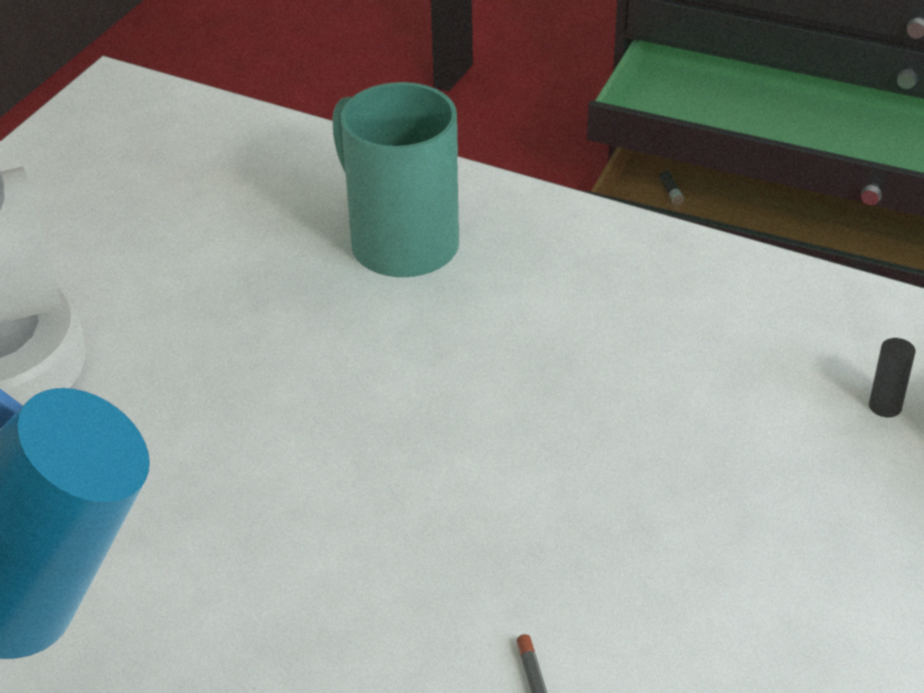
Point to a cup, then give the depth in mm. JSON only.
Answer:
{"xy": [60, 509], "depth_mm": 610}

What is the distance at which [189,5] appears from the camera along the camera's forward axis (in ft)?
9.834

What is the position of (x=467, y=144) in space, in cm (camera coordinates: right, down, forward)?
(1.0, -33.2, 266.0)

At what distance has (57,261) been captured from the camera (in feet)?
3.665

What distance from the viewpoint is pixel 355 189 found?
106.5cm

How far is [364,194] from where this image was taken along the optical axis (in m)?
1.061

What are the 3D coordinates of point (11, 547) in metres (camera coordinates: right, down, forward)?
(-0.173, 0.077, 0.621)

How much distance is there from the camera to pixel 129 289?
109.4 centimetres

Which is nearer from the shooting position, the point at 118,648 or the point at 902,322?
the point at 118,648

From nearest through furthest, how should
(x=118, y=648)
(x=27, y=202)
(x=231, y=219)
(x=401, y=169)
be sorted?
(x=118, y=648) < (x=27, y=202) < (x=401, y=169) < (x=231, y=219)

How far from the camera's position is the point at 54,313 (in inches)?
40.31

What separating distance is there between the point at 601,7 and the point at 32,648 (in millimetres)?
2463

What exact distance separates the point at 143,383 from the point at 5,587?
1.321ft

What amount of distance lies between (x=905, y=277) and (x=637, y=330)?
1.341 meters

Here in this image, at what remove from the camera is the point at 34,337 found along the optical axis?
100.8 centimetres

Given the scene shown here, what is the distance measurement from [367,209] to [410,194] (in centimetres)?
3.4

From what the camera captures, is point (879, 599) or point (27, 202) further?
point (27, 202)

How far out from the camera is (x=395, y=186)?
1.046 m
